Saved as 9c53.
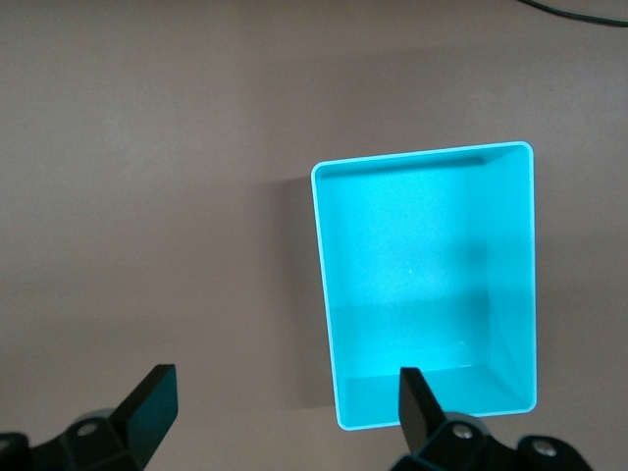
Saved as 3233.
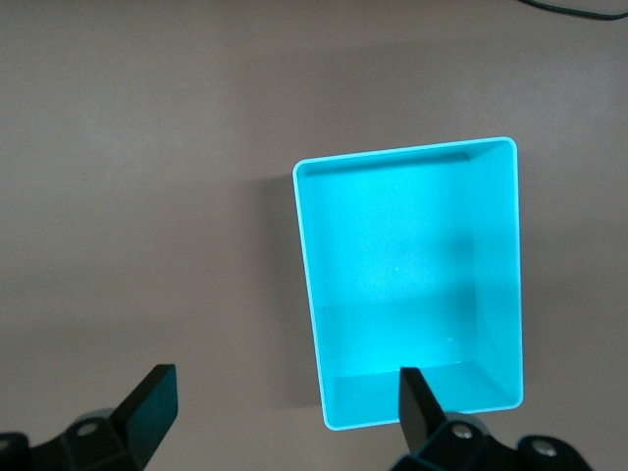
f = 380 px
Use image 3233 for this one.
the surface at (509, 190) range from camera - 41.5cm
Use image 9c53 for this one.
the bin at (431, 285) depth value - 52.5cm
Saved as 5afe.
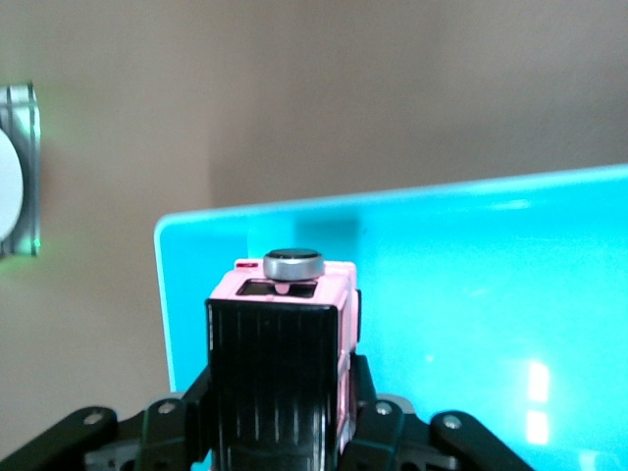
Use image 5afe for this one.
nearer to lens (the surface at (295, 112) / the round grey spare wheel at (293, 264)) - the round grey spare wheel at (293, 264)
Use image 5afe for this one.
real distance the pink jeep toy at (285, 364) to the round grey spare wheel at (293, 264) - 3.3cm
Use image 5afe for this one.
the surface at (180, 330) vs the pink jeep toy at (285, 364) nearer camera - the pink jeep toy at (285, 364)
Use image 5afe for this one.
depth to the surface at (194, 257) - 26.8cm
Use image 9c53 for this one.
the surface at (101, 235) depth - 52.0cm
